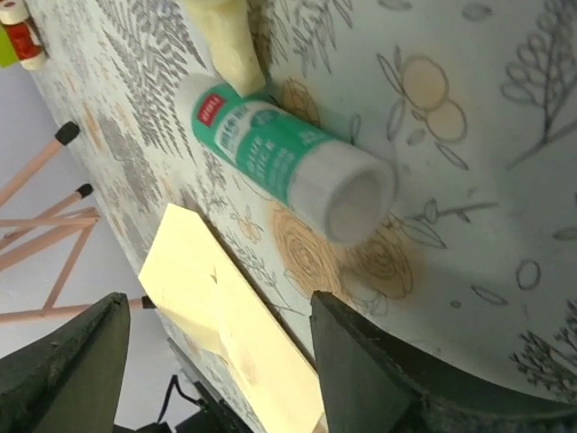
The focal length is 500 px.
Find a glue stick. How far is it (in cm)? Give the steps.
Pixel: (315, 173)
Edge pixels: (264, 187), (299, 119)
Apparent size = √((299 − 264)² + (187 − 119)²) = 76 px
Actual size ≈ 1.7 cm
Distance = focal length × actual size / apparent size = 500 × 1.7 / 76 = 11.2 cm
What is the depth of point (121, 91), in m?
0.285
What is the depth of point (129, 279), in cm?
96.0
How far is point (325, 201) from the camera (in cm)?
10.1
